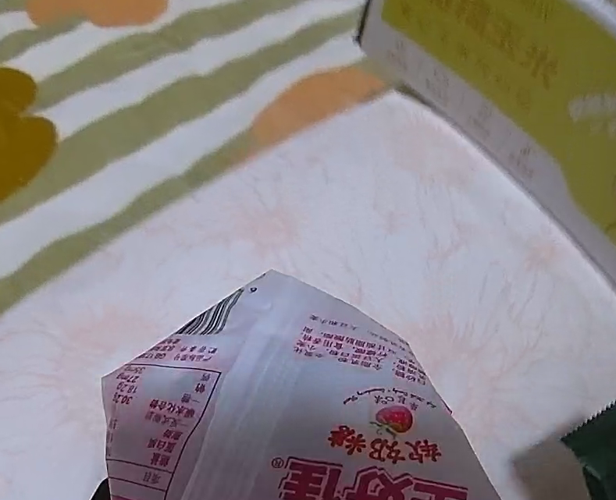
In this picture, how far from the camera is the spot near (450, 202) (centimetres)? 24.9 centimeters
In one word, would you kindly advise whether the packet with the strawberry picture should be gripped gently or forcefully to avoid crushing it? Gently
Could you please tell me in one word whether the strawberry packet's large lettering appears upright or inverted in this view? Inverted
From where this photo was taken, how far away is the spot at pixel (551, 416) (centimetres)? 18.9 centimeters
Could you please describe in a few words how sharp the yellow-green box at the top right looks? Blurry and lacking fine detail
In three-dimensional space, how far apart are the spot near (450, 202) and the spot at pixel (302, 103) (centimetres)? 33.2 centimeters
